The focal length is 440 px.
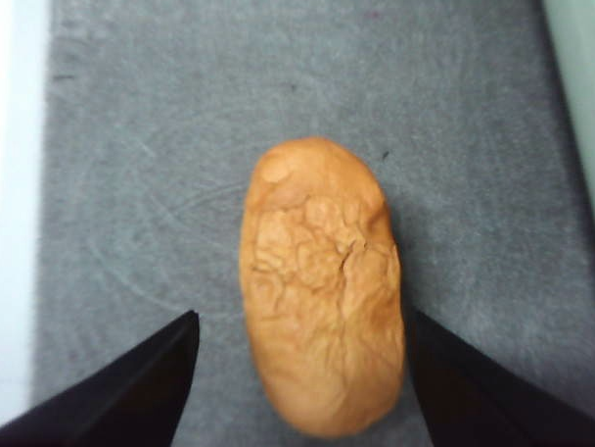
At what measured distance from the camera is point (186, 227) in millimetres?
177

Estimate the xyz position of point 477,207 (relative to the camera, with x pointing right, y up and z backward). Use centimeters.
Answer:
(7.3, 0.7, -17.9)

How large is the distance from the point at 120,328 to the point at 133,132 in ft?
0.262

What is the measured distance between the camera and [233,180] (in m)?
0.182

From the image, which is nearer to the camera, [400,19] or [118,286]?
[118,286]

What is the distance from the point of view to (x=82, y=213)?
0.179 meters

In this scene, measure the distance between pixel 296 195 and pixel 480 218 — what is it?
0.089 m

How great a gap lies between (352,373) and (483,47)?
0.514ft

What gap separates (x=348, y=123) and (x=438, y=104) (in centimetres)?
4.0

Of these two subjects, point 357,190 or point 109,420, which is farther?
point 357,190

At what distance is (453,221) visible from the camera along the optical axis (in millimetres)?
178

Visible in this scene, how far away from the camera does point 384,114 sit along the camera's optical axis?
0.618 ft

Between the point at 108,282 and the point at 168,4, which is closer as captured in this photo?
the point at 108,282

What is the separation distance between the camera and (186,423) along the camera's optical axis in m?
0.162

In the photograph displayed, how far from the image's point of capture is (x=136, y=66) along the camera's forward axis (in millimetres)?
193

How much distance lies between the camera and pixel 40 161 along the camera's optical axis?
183 millimetres

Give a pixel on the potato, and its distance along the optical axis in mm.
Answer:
(324, 289), 122 mm

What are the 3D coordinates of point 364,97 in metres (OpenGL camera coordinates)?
(0.029, 0.054, -0.190)
